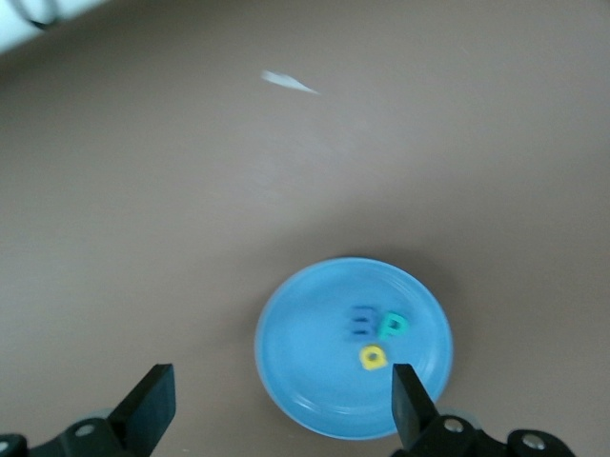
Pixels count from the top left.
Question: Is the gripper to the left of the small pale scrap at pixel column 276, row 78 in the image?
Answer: no

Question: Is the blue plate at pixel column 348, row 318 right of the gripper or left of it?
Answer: right

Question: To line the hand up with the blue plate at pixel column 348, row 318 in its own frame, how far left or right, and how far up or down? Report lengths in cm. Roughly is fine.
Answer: right by 5 / down by 5

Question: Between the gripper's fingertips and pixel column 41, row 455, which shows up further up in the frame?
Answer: the gripper's fingertips

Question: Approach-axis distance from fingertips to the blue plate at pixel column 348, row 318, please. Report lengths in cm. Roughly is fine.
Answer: 22

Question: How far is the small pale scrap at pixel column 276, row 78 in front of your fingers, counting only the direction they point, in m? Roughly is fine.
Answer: 0.22

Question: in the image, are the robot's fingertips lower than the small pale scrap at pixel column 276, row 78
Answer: yes

